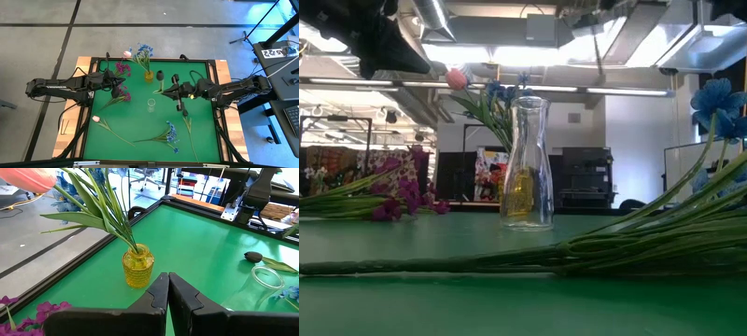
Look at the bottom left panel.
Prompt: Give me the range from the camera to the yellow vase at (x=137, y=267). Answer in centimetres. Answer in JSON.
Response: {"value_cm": 31.9}

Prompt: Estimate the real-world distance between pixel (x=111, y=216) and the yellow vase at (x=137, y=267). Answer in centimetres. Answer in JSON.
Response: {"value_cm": 12.3}

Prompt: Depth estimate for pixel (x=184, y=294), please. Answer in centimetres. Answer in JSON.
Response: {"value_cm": 7.2}

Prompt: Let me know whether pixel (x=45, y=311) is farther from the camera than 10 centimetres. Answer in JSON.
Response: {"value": true}

